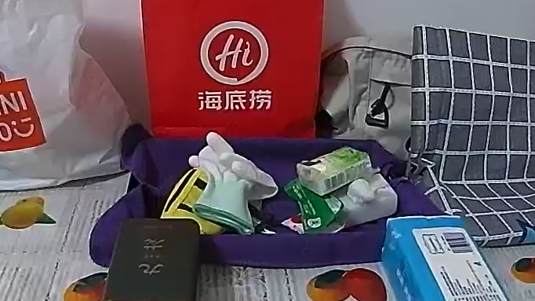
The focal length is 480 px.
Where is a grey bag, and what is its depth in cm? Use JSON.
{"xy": [366, 92], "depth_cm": 65.6}
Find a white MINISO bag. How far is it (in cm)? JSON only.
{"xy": [13, 80], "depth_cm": 48.1}
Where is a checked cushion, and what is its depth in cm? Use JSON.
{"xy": [492, 127], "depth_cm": 62.2}
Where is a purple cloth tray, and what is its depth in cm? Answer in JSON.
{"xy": [303, 241], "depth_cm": 49.2}
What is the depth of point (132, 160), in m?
0.604
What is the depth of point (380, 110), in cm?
65.5
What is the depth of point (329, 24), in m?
0.704
